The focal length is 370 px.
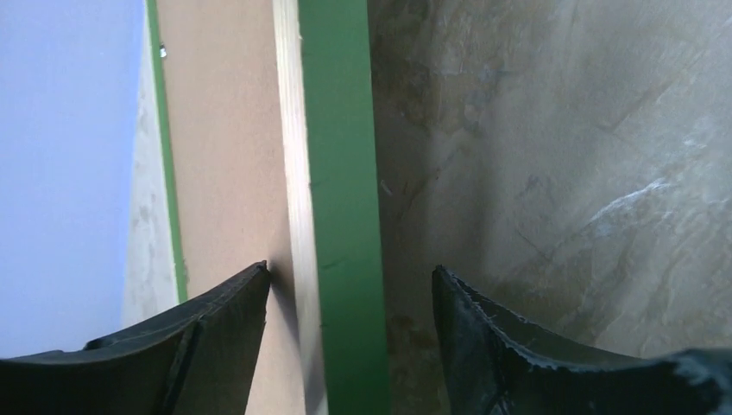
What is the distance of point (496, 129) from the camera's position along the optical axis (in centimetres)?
14.4

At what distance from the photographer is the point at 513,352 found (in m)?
0.068

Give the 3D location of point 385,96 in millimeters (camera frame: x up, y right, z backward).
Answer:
(56, 7, -182)

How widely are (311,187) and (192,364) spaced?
4.9cm

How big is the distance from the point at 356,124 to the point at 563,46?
80 millimetres

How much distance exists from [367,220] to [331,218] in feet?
0.034

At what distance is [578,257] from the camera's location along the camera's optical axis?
4.98 inches

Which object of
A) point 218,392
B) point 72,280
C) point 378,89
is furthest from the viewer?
point 72,280

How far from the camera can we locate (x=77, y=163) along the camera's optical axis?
1.675 feet

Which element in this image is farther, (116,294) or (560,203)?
(116,294)

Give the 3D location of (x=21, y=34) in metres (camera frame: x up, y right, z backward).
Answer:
(0.194, -0.385, -0.405)

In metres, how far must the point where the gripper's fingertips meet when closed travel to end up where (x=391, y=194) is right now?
0.052

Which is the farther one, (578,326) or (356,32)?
(578,326)

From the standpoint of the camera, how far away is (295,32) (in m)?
0.093

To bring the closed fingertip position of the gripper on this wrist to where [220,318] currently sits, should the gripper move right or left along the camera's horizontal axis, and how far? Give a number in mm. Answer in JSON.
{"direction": "left", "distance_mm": 32}

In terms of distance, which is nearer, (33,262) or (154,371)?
(154,371)

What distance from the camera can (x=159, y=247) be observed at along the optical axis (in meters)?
0.476

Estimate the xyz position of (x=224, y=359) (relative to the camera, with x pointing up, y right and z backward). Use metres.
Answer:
(-0.040, -0.040, -0.100)

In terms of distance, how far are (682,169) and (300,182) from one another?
0.109m

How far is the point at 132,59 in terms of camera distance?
1.570ft

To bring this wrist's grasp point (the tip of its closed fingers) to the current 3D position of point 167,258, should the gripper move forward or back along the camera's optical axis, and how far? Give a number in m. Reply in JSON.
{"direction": "forward", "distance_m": 0.307}

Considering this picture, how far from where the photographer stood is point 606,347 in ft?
0.403

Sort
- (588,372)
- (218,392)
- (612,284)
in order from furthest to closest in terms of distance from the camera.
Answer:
1. (612,284)
2. (218,392)
3. (588,372)

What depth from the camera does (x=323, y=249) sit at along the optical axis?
0.321 feet

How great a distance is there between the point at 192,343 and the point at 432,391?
13.0 cm

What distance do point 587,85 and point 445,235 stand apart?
7.8cm

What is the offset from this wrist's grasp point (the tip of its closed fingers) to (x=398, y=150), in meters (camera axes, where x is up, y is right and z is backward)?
(0.053, 0.021, -0.031)
